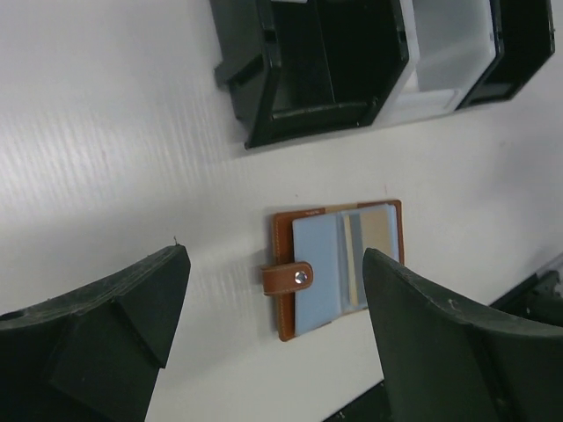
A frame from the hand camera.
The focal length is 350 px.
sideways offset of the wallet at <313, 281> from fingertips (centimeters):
right 3
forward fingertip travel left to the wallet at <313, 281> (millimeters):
57
